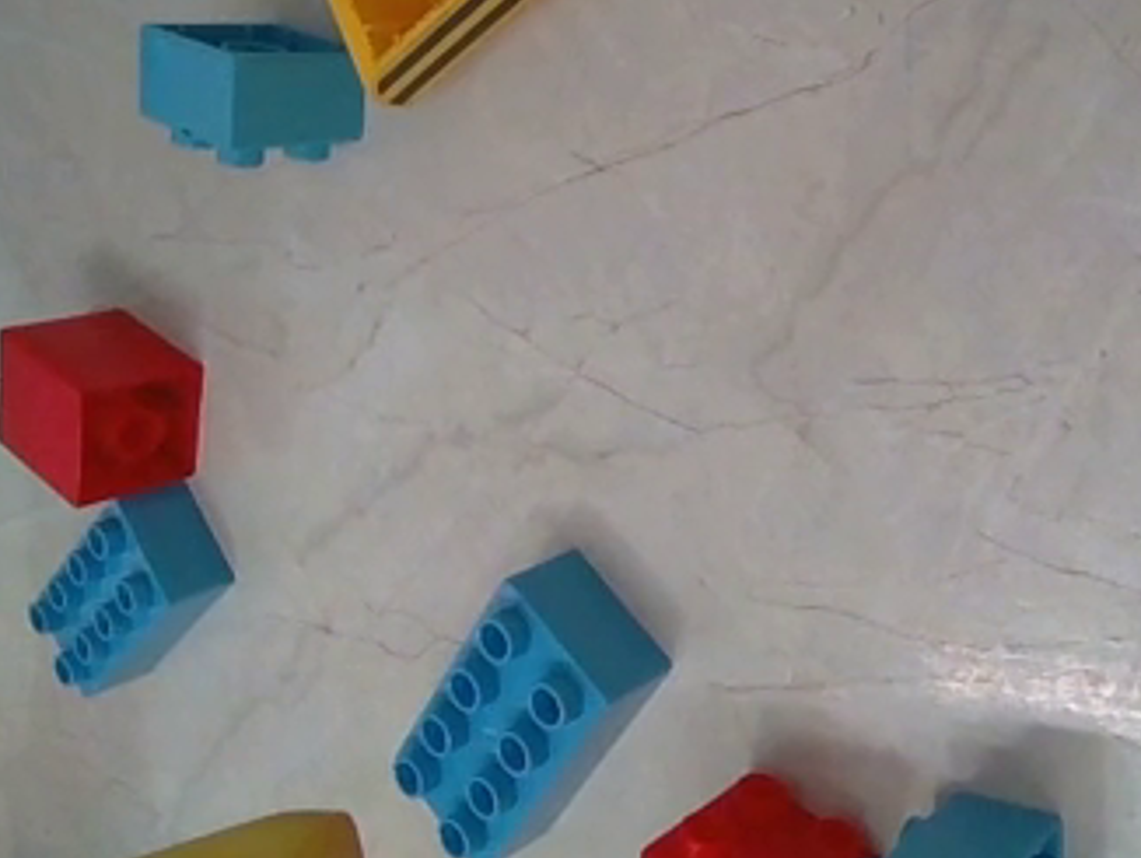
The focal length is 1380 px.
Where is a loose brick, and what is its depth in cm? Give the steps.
Position in the image: (533, 702)
Edge pixels: (455, 657), (589, 763)
Size in the image = sqrt((589 - 455)**2 + (763 - 657)**2) = 171 px
True size ~ 3.3 cm
Depth = focal length * true size / size in the image = 1380 * 3.3 / 171 = 26.6 cm
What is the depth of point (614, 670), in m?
0.257
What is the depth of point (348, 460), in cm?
31.3
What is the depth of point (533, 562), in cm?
28.3
